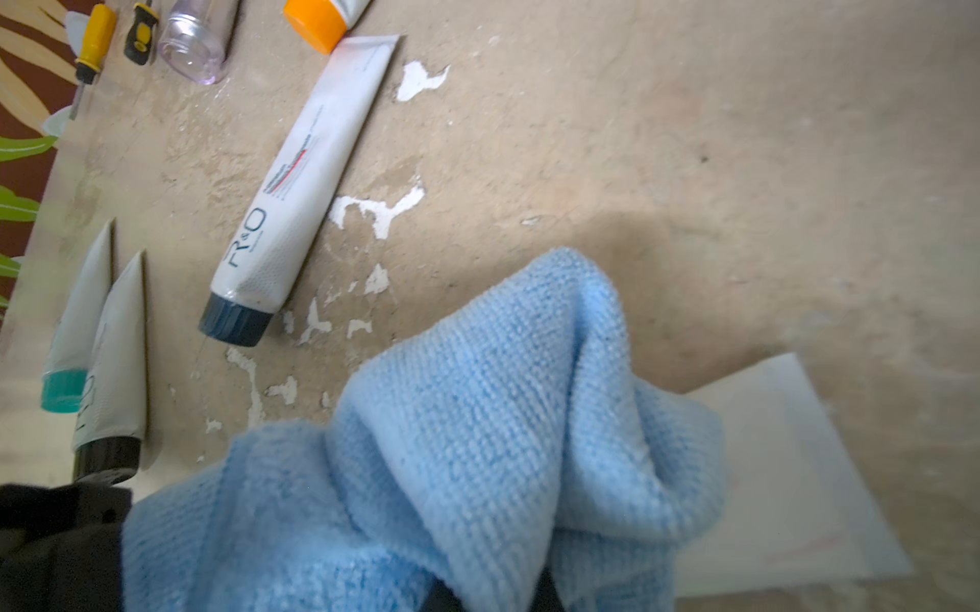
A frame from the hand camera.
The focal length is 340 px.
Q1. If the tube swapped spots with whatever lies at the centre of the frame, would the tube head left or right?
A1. right

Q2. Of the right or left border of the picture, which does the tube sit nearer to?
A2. left

